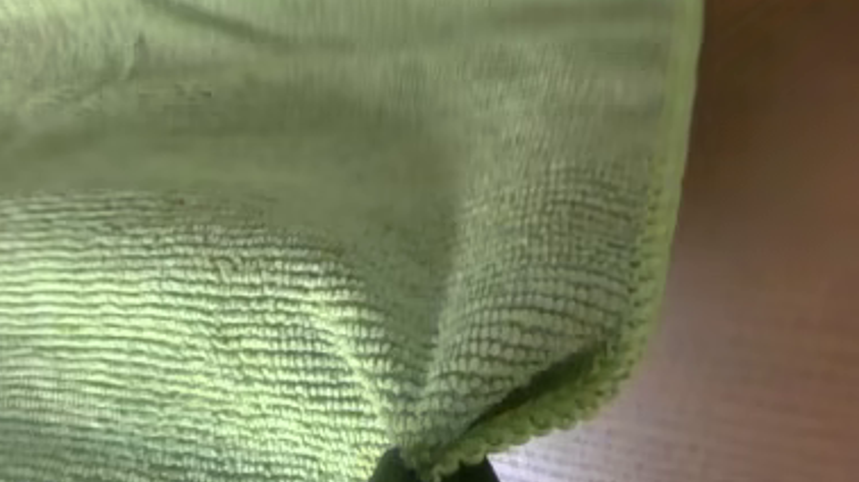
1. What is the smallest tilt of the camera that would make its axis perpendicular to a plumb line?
About 67 degrees.
